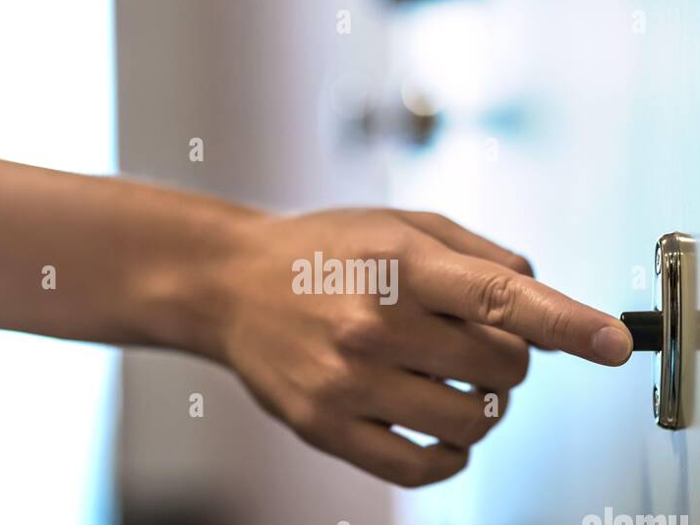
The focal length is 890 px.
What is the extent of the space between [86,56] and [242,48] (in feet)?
0.52

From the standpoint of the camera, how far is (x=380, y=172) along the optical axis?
32.7 inches

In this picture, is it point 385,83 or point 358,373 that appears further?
point 385,83

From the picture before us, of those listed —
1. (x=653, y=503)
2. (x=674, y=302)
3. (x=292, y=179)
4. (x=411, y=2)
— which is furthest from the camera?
(x=292, y=179)

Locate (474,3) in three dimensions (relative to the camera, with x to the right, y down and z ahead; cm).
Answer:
(8, -17, 61)

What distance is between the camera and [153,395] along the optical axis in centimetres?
103

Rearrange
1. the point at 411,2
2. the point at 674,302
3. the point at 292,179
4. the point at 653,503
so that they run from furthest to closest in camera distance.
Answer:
1. the point at 292,179
2. the point at 411,2
3. the point at 653,503
4. the point at 674,302

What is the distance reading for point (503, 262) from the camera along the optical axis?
34 cm

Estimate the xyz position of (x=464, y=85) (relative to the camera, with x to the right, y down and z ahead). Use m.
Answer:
(0.08, -0.12, 0.63)

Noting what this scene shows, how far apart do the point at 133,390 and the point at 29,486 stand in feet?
0.53

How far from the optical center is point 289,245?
378mm

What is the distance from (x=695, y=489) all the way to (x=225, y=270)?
22 cm

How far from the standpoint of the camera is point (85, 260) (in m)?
0.40

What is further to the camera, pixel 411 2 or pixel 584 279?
pixel 411 2

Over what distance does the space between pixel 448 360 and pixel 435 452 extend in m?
0.05

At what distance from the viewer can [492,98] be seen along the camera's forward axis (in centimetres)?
58

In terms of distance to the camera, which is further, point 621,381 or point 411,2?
point 411,2

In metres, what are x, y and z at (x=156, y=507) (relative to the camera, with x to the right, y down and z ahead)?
(-0.23, 0.29, 1.04)

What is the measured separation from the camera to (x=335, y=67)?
86 cm

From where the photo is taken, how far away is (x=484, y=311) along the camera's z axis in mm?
324

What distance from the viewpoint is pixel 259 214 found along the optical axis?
40 cm

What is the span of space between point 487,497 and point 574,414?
19cm

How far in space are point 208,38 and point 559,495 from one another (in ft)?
2.05
